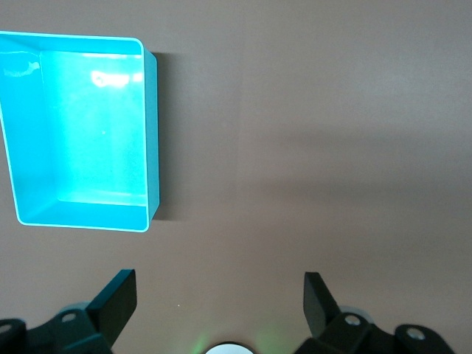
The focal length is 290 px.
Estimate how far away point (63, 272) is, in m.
0.644
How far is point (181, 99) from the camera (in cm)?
54.7
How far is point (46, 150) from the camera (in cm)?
56.5
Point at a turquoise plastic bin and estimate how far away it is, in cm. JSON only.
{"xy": [79, 94], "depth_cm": 54.7}
